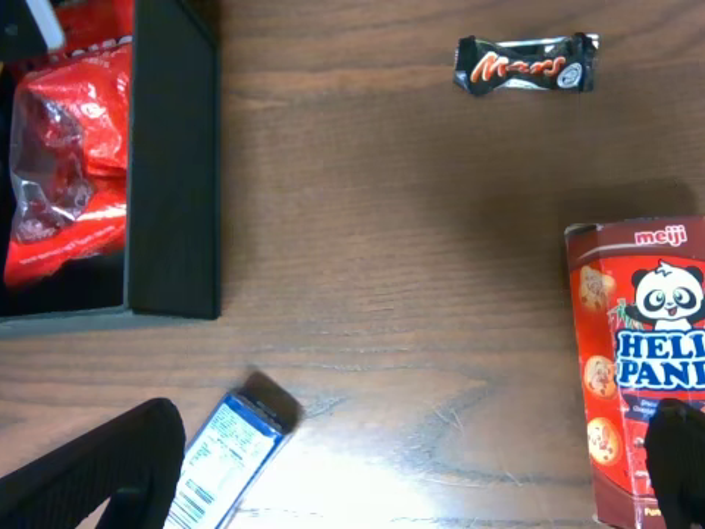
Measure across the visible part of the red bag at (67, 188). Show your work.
Real span ≈ 10.9 cm
Edge pixels: (64, 261), (73, 60)
Span in pixels = √((73 − 64)² + (261 − 60)²) = 201 px
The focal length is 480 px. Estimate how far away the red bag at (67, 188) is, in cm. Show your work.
Distance from the camera = focal length × real span / span in pixels = 480 × 10.9 / 201 = 26.0 cm
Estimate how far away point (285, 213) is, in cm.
28.7
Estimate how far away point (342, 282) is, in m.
0.278
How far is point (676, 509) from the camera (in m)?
0.083
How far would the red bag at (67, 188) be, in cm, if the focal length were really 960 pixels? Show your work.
Distance from the camera = focal length × real span / span in pixels = 960 × 10.9 / 201 = 52.1 cm
